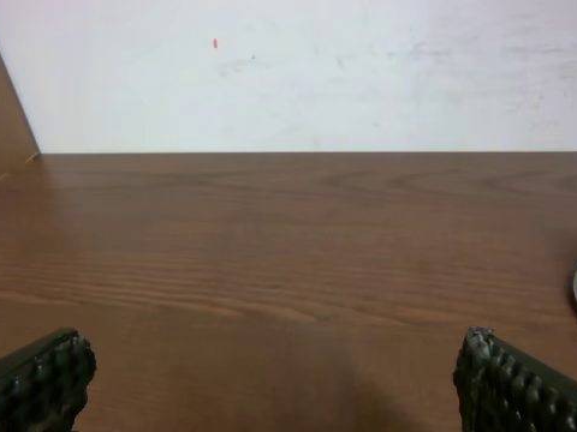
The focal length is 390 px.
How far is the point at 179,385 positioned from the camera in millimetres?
263

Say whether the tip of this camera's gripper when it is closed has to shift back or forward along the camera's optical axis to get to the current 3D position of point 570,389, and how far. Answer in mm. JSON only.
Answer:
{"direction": "back", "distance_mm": 27}

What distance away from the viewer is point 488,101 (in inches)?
21.48

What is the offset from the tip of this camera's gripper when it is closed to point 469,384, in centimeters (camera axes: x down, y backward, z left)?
(0.8, -0.2, -4.8)

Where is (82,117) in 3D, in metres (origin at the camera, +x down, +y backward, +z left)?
(-0.162, -0.626, 0.337)

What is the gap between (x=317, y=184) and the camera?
50.8 cm

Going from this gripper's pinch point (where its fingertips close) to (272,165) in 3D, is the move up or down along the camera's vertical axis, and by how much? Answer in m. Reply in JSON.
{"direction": "up", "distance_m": 0.108}

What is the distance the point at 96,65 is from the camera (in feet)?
1.903

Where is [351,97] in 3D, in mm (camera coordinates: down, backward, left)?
(-170, -562, -90)

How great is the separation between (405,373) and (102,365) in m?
0.215

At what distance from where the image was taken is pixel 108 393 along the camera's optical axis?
0.853 ft

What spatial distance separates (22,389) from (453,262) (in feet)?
1.163

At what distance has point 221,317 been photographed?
0.315m

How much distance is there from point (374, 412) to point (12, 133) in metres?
0.684

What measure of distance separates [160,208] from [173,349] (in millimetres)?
226

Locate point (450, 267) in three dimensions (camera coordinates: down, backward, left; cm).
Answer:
(4.6, -35.6, -14.6)

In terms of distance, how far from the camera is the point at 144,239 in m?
0.416

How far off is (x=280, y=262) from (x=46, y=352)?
0.297 metres

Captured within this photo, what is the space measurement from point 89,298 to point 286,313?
0.178 meters

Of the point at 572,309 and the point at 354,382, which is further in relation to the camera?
the point at 572,309

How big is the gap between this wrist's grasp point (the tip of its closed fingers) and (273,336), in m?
0.209

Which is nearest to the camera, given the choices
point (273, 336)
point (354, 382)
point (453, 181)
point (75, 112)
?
point (354, 382)

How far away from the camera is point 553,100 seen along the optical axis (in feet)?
1.764

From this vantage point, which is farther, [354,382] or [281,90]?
[281,90]

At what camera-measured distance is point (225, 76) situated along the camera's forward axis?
56.7cm

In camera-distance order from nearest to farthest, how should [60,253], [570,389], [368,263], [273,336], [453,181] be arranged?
[570,389] → [273,336] → [368,263] → [60,253] → [453,181]

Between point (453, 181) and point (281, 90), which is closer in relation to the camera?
point (453, 181)
